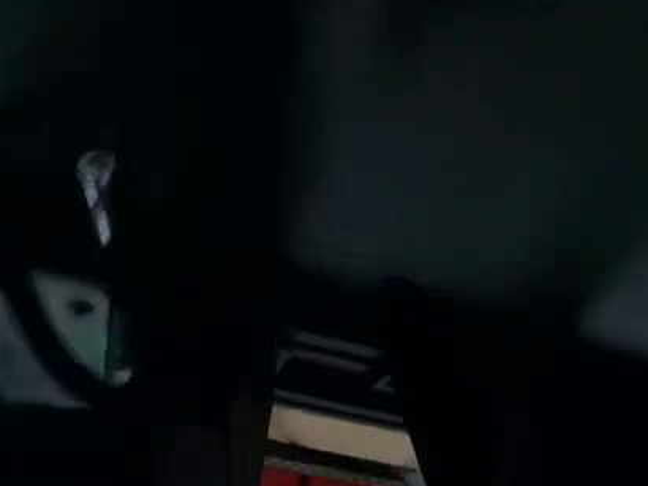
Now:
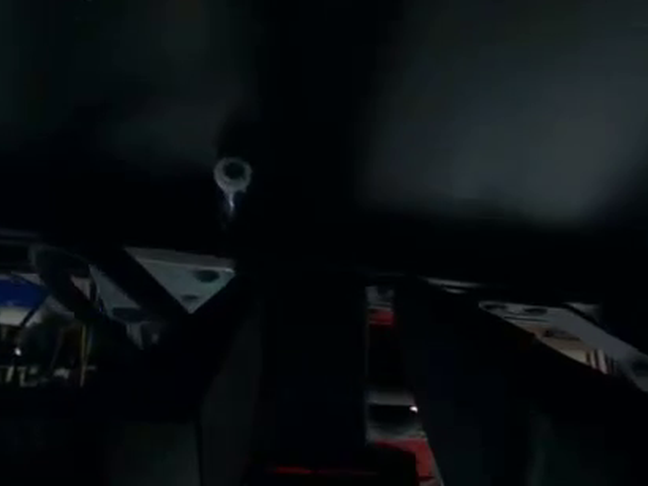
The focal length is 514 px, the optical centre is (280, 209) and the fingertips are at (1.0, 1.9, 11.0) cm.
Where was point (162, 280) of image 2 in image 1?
[51, 304]
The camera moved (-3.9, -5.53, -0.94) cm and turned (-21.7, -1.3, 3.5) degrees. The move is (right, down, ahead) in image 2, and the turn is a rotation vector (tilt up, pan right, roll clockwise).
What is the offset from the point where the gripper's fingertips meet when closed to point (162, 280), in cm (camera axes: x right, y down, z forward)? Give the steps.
In image 1: (51, 304)
Lens distortion: small
Without the rotation = (51, 304) rotated by (21.7, 1.3, -3.5) degrees = (66, 121)
Disparity in y = 121 - 280 = -159 px
Pixels from centre = 121 - 209 = -88 px
Depth = (focal length · move down - pixels from centre · move ahead) / disparity = (514 · (-5.53) - (-88) · (-0.94)) / (-159) = (-2842.42 - 82.72) / (-159) = -2925.14 / (-159) = 18.4 cm
Right of the camera = (x - centre x) · depth / focal length = (162 - 280) · 18.4 / 514 = -4.2 cm
Down from the camera = (y - centre y) · depth / focal length = (280 - 209) · 18.4 / 514 = 2.5 cm
From the fingertips = (right, down, depth) - fingertips = (-4.2, 2.5, 18.4) - (1.0, 1.9, 11.0) = (-5.2, 0.6, 7.4) cm
If I closed now, would that point be between the fingertips? no
